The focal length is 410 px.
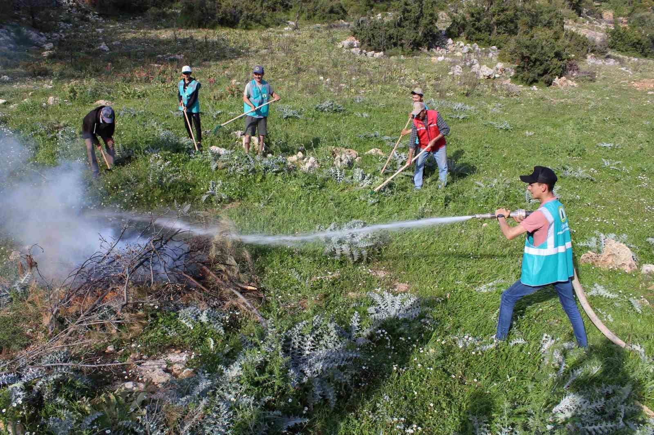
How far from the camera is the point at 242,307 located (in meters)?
4.76

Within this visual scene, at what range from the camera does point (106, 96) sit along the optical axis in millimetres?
13070

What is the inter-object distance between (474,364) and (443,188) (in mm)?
4205

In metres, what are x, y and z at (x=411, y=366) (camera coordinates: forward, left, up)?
(4.21, -0.88, -1.55)

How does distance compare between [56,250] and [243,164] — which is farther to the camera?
[243,164]

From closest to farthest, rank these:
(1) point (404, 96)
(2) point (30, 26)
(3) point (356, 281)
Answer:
(3) point (356, 281) → (1) point (404, 96) → (2) point (30, 26)

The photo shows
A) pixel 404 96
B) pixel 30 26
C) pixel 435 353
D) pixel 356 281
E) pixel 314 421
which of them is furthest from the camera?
pixel 30 26

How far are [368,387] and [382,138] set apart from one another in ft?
25.5

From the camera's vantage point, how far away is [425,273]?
5738 mm

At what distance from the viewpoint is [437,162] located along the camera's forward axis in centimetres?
789

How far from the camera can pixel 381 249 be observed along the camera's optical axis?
614 cm

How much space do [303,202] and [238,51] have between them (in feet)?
53.1

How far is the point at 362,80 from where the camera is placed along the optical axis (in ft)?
57.2

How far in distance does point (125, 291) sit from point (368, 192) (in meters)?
4.44

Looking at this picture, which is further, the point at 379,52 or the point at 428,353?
the point at 379,52

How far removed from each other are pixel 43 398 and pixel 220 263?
2232 millimetres

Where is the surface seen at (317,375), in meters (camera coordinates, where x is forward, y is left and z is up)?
(3.90, 0.09, -1.52)

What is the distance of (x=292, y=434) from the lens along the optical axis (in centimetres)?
348

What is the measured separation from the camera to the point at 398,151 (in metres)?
10.0

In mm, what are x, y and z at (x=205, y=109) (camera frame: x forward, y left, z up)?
(12375, 3712, 3313)

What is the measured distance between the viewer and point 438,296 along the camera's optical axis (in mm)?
5266

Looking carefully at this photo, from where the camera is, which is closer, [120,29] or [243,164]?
[243,164]

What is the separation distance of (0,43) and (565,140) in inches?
889
